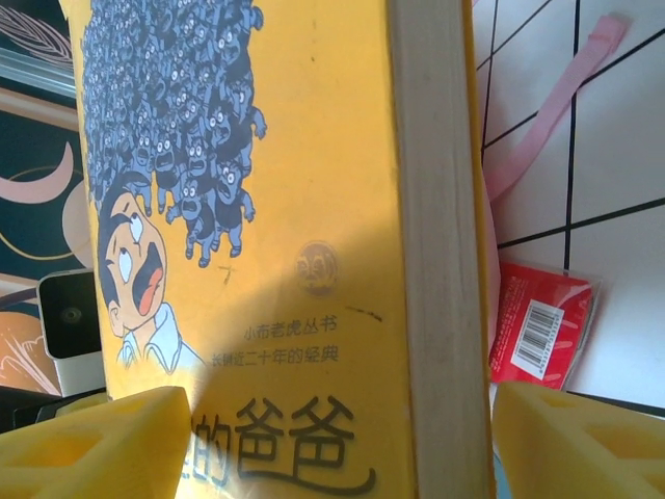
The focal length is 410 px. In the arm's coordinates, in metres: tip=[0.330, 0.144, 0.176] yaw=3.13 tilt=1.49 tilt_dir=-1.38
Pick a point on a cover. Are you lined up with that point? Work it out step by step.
Cover: at (260, 208)
Where the gripper would land, going straight down: (341, 405)
Offset right in the image ≈ 0.033 m (as if seen from straight overhead; perspective puts the point's pixel left of the landing spot)
Offset up in the image ≈ 0.017 m
Image right, in the arm's axes = (cos(yaw), sin(yaw)) = (cos(3.13), sin(3.13)) = (-1.000, 0.012)
Image up, in the arm's axes = (-sin(yaw), cos(yaw)) = (-0.012, -1.000)
Move = offset right × image right + offset up × image up = 0.033 × (-1.000, 0.012) + 0.017 × (-0.012, -1.000) = (-0.033, -0.017) m
Goal = tip + move = (0.330, 0.144) + (-0.033, -0.017) = (0.297, 0.127) m
Distance to move = √((-0.033)² + (-0.017)²) = 0.037 m
Lined up (within 0.02 m)? 0.037 ≥ 0.02, so no
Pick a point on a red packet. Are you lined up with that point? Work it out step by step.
Red packet: at (540, 333)
Where the gripper would land, going straight down: (341, 405)
Offset right in the image ≈ -0.054 m (as if seen from straight overhead; perspective puts the point's pixel right of the landing spot)
Offset up in the image ≈ 0.106 m
Image right, in the arm's axes = (cos(yaw), sin(yaw)) = (cos(3.13), sin(3.13)) = (-1.000, 0.012)
Image up, in the arm's axes = (-sin(yaw), cos(yaw)) = (-0.012, -1.000)
Move = offset right × image right + offset up × image up = -0.054 × (-1.000, 0.012) + 0.106 × (-0.012, -1.000) = (0.053, -0.107) m
Goal = tip + move = (0.330, 0.144) + (0.053, -0.107) = (0.383, 0.037) m
Distance to move = √(0.053² + (-0.107)²) = 0.119 m
Lined up (within 0.02 m)? 0.119 ≥ 0.02, so no
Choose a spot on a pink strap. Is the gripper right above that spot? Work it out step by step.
Pink strap: at (540, 135)
Where the gripper would land, going straight down: (341, 405)
Offset right in the image ≈ 0.018 m
Offset up in the image ≈ 0.235 m
Image right, in the arm's axes = (cos(yaw), sin(yaw)) = (cos(3.13), sin(3.13)) = (-1.000, 0.012)
Image up, in the arm's axes = (-sin(yaw), cos(yaw)) = (-0.012, -1.000)
Move = offset right × image right + offset up × image up = 0.018 × (-1.000, 0.012) + 0.235 × (-0.012, -1.000) = (-0.021, -0.235) m
Goal = tip + move = (0.330, 0.144) + (-0.021, -0.235) = (0.309, -0.091) m
Distance to move = √((-0.021)² + (-0.235)²) = 0.236 m
Lined up (within 0.02 m)? 0.236 ≥ 0.02, so no
